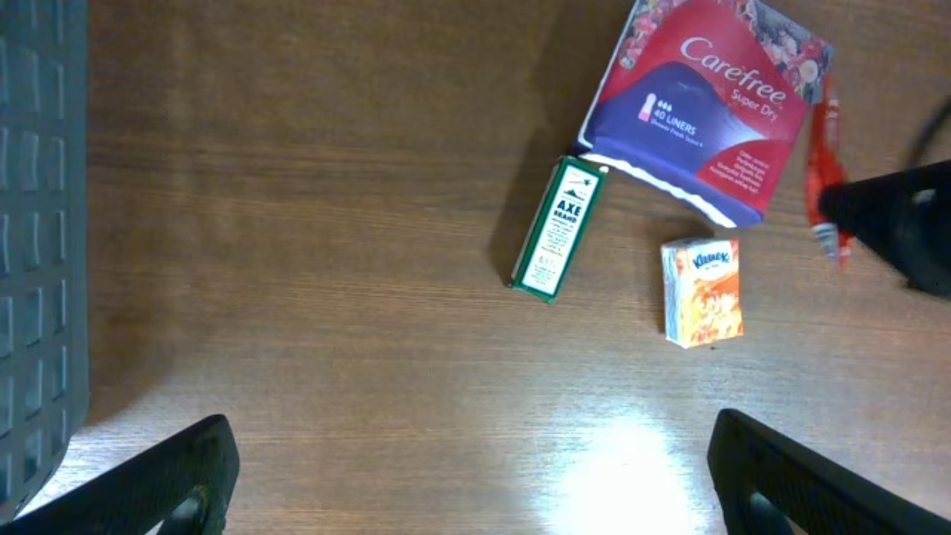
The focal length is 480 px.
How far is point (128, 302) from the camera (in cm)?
30.3
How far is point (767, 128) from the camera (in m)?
0.303
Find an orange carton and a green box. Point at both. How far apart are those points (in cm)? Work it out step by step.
Orange carton: at (702, 260), depth: about 33.8 cm
Green box: at (575, 183), depth: about 31.7 cm
Gap in the image plane: about 10.6 cm
Depth gap = 33.8 - 31.7 = 2.1 cm
Total distance = sqrt(gap in the image plane^2 + depth gap^2) = sqrt(10.6^2 + 2.1^2) = 10.8 cm
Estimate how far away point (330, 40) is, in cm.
30.4
